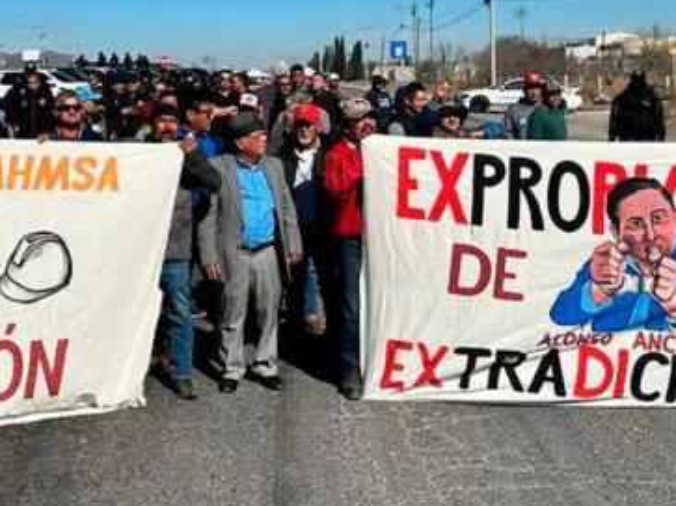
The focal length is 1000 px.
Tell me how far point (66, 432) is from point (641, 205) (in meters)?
3.40

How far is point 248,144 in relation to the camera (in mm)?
5835

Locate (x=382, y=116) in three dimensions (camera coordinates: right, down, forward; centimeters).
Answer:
(42, -130, 945)

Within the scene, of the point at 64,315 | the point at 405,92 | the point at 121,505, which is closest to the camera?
the point at 121,505

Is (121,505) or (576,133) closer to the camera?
(121,505)

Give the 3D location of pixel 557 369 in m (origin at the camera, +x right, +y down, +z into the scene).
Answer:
(1.24, 0.65, 5.74)

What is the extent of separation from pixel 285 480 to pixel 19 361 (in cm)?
166

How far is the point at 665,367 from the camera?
18.8 feet

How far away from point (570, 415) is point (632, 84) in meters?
3.93

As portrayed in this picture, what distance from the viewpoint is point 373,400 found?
19.0 ft

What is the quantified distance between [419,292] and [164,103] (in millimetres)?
2237

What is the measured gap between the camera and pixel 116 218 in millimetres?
5455

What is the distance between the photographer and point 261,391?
5.95 meters

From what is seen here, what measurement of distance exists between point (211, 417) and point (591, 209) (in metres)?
2.43

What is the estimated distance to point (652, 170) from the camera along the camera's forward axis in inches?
225

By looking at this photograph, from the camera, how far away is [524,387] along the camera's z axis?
574 centimetres

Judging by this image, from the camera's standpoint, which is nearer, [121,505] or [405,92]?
[121,505]

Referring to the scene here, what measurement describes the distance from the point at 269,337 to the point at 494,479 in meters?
1.89

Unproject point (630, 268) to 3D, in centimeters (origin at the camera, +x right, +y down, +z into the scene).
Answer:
(165, 9, 574)

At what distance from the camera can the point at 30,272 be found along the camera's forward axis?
17.5ft

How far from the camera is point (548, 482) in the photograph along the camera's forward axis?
4.63m

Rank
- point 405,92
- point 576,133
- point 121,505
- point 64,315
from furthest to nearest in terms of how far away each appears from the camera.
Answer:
1. point 576,133
2. point 405,92
3. point 64,315
4. point 121,505

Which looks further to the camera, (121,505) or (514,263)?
(514,263)
